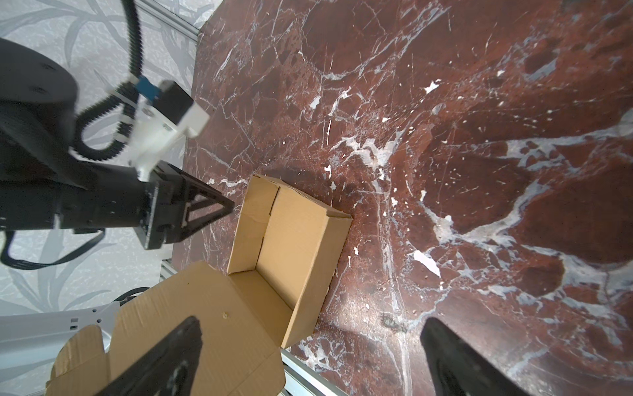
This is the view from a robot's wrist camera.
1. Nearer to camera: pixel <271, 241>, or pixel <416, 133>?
Comparing how far pixel <271, 241> and pixel <416, 133> are from the camera, the nearer is pixel <416, 133>.
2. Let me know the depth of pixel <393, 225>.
Measured from the camera, pixel <393, 225> is 9.1 in away.
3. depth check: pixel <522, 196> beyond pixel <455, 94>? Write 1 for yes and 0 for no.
0
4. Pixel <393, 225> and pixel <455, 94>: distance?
As the crow flies, pixel <393, 225> to pixel <455, 94> is 5.0 in.
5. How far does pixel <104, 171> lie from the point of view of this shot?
Pixel <104, 171> appears at a camera distance of 7.8 in.
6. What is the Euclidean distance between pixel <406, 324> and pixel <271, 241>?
The segment joining pixel <406, 324> and pixel <271, 241> has a length of 8.7 in.
